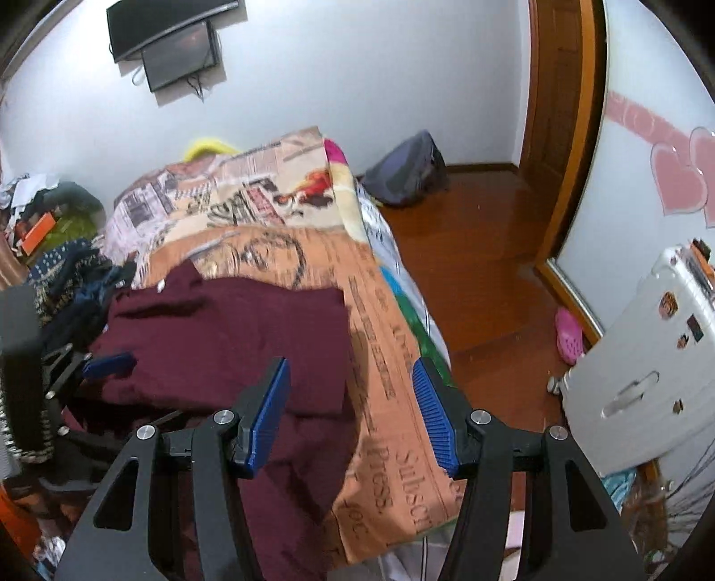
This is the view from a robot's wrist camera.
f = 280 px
The surface at 497,191 and the surface at 436,223 sit about 0.6m from each other.
The surface at 512,298 and the surface at 488,145 sit about 1.3m from each other.
The surface at 564,221 and the surface at 546,155 sit about 1.0m from each other.
The surface at 426,164 sits 1.3m from the camera.
Along the camera's viewing axis, the surface at 512,298 is 1.0m out.
From the lens, the surface at 497,191 is about 1.5m away.
Looking at the surface at 488,145 and the surface at 564,221, the one further back is the surface at 488,145.
